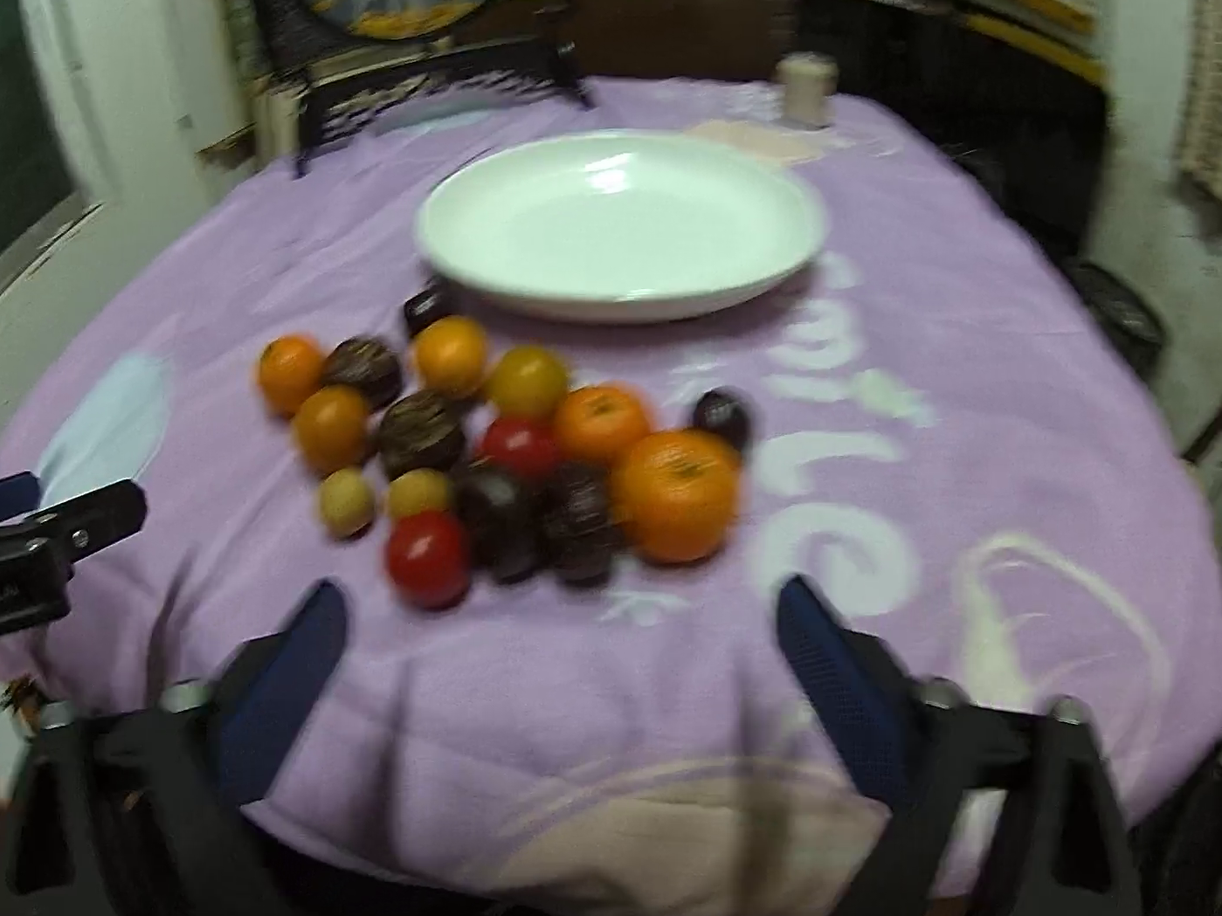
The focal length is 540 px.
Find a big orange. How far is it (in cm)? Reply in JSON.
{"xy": [675, 486], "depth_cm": 17.1}
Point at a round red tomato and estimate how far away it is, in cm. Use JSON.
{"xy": [428, 546], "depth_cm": 16.8}
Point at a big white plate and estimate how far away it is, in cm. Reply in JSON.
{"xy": [617, 226], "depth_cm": 34.6}
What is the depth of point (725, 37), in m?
0.999
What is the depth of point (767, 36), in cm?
96.9
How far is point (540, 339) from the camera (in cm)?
27.6
